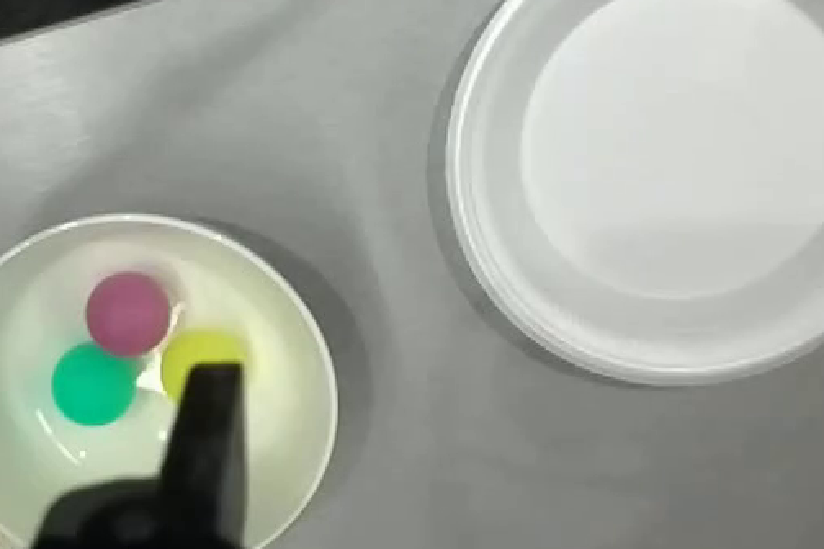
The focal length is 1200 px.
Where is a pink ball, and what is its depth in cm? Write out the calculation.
Pixel: (128, 311)
Endpoints: (110, 353), (150, 273)
Apparent size = √((150 − 110)² + (353 − 273)²) = 89 px
Physical size ≈ 4.1 cm
Depth = focal length × physical size ÷ apparent size = 1200 × 4.1 ÷ 89 = 55.3 cm
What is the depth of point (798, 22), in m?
0.541
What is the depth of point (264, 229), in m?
0.582
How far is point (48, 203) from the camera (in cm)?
57.7
